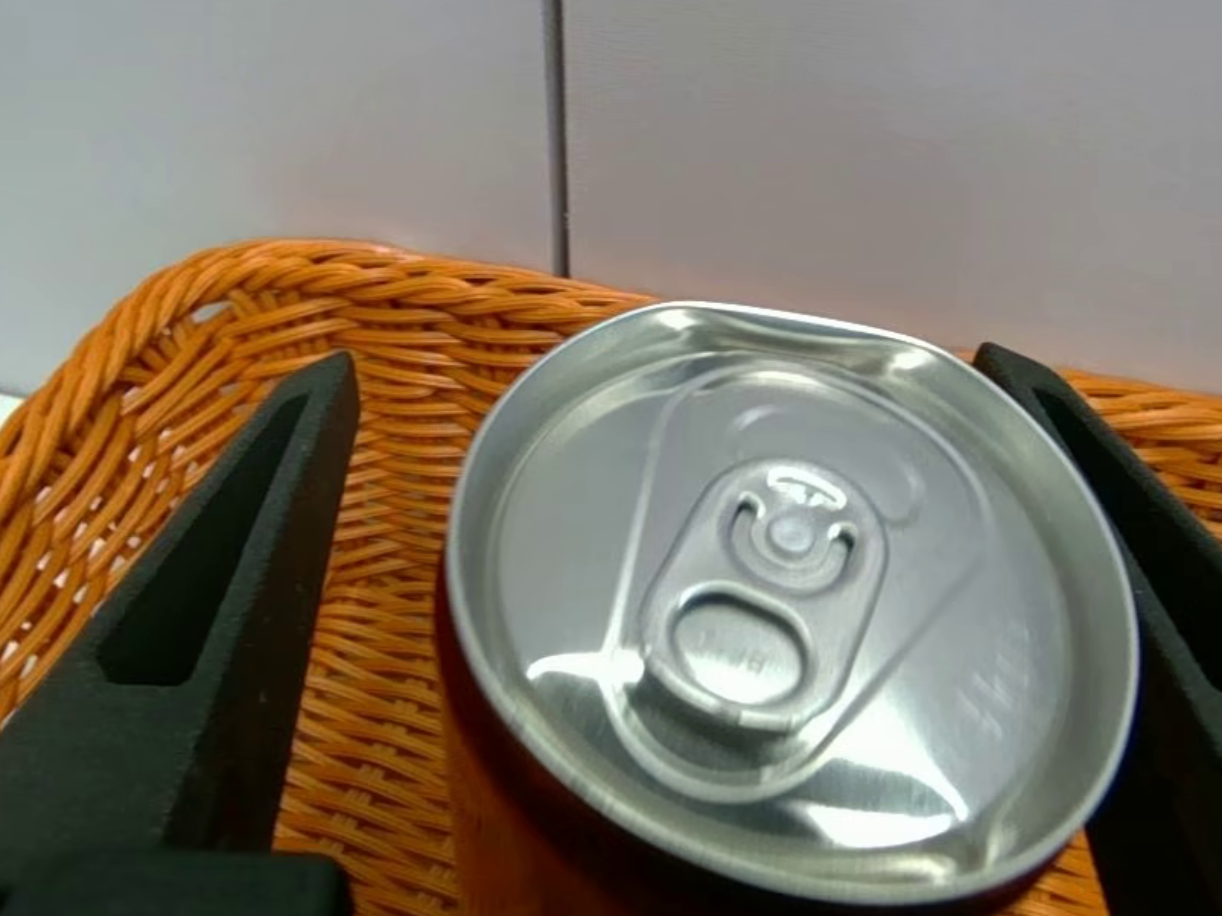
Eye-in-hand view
Estimate the can at pixel [792, 601]'s real width, not how big it looks in the image. Roughly is fine.

About 5 centimeters.

Find the distance between the can at pixel [792, 601] and the camera. Roughly is fine.

About 8 centimeters.

